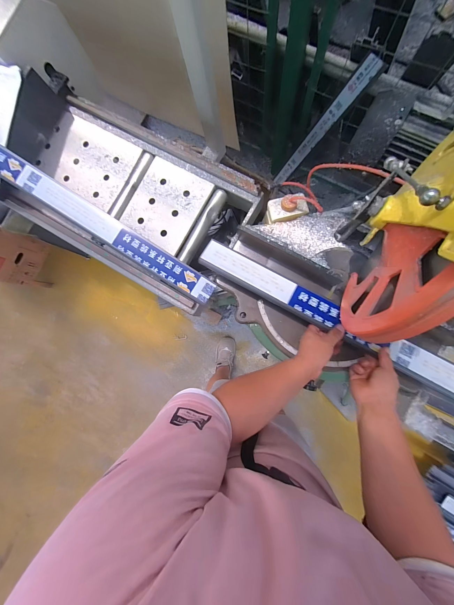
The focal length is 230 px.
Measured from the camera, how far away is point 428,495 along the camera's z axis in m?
0.350

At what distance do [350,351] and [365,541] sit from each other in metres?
0.370

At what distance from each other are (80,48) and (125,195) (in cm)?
48.7

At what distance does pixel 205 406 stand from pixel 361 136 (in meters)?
0.546

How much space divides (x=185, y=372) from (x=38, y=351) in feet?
3.180

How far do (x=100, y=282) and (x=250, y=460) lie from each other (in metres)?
1.475

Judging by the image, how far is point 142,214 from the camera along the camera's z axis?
67.8 centimetres

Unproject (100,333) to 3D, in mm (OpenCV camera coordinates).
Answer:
(-813, 201, 1510)

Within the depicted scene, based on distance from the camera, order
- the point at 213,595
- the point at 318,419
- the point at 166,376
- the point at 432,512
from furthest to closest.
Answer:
the point at 166,376 → the point at 318,419 → the point at 432,512 → the point at 213,595

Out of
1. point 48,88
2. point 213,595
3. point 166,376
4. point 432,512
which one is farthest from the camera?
point 166,376

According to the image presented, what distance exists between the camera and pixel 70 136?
2.367 feet

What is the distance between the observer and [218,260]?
56.9cm

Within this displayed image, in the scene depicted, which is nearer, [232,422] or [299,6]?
[232,422]

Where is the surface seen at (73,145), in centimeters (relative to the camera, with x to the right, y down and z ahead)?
(-47.0, -48.3, 72.0)

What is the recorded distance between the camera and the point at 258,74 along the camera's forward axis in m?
0.916

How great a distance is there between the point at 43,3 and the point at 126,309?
1.234 metres

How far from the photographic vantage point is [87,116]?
71.3 centimetres

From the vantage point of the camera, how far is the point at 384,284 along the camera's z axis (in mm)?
300

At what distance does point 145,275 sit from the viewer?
646 mm

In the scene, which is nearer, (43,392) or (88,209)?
(88,209)

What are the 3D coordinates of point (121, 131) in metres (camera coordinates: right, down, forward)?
(-0.314, -0.509, 0.700)

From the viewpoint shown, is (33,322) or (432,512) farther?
(33,322)

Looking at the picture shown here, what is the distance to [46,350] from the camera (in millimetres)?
1505
